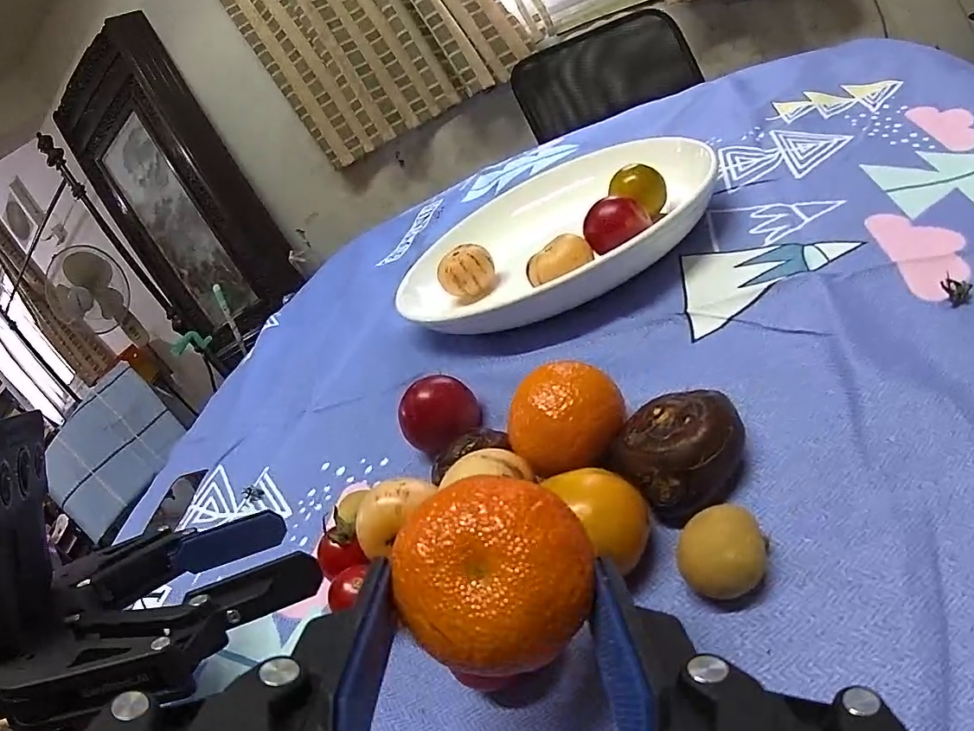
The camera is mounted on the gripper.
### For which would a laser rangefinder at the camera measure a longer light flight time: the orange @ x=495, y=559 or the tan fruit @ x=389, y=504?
the tan fruit

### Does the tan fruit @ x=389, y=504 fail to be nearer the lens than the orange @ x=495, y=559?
yes

